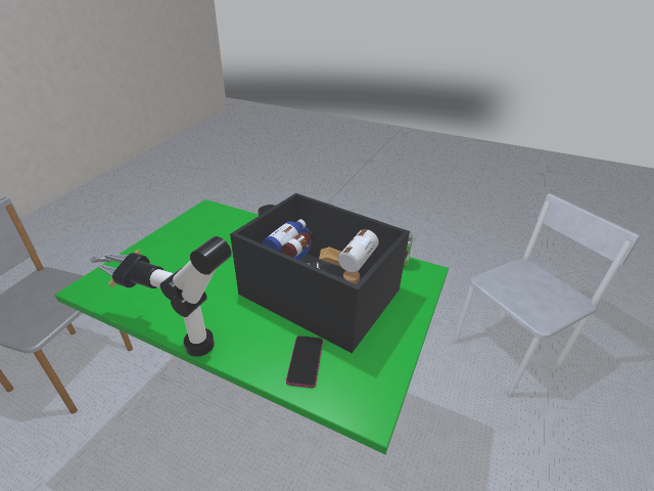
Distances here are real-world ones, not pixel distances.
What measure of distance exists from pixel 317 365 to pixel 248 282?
0.318 m

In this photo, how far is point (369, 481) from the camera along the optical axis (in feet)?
5.157

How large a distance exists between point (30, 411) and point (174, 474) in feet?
2.604

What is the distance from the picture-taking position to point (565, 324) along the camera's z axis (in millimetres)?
1693

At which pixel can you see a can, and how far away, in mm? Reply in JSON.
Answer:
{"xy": [358, 251], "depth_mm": 1012}

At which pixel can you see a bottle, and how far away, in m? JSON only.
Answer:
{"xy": [284, 234], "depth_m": 1.113}

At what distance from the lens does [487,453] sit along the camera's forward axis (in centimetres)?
167.7

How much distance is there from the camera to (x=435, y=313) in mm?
2374

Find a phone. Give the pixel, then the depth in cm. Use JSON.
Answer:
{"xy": [305, 362], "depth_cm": 96.2}

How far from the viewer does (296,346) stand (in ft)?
3.293

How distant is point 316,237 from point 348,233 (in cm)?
13.7

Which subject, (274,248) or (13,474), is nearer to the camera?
(274,248)

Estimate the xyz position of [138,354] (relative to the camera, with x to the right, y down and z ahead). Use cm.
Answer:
(-101.2, 58.4, 205.9)

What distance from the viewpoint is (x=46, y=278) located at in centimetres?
184.7

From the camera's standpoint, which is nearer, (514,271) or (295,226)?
(295,226)

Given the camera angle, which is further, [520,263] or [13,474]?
[520,263]

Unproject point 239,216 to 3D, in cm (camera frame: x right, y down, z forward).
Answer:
(-35.3, -11.8, 154.9)

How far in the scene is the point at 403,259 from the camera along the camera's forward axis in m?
1.123

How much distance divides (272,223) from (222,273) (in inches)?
9.71

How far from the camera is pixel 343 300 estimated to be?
918 millimetres
